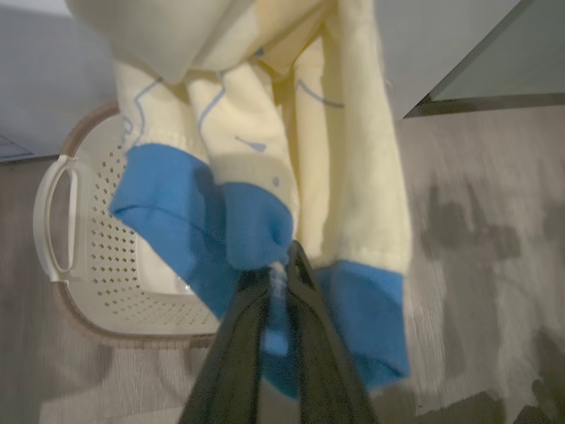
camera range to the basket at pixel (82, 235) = 29 cm
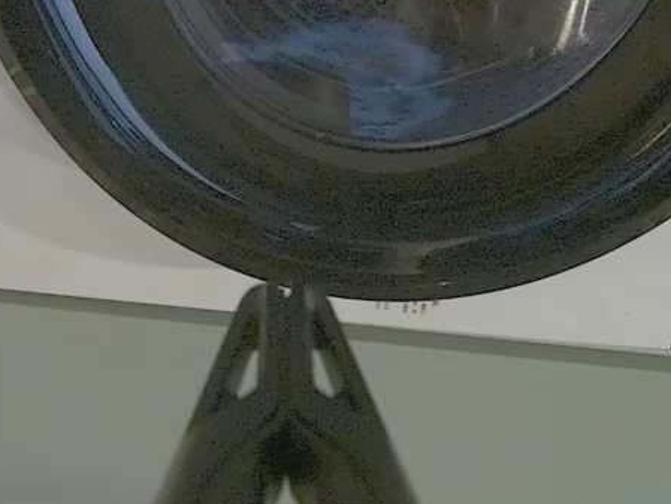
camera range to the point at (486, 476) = 62 cm
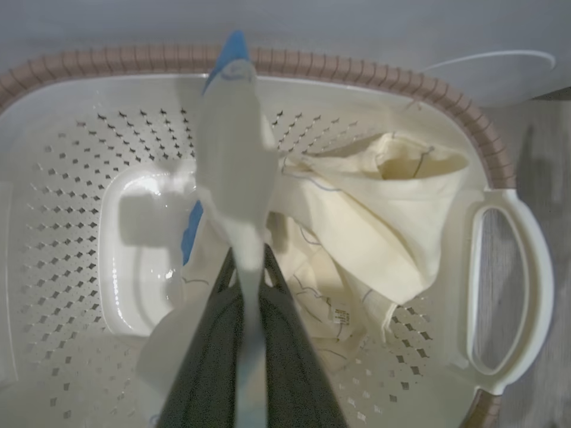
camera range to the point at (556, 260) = 41 cm
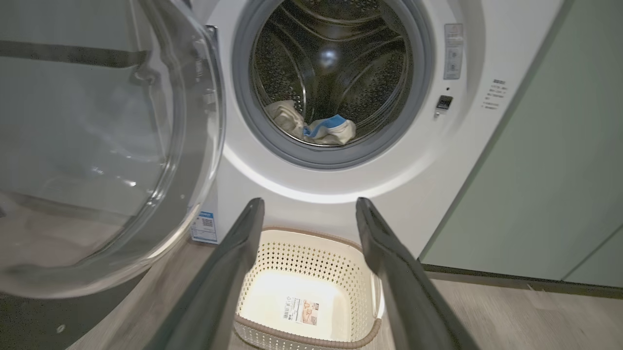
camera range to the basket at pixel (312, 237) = 56 cm
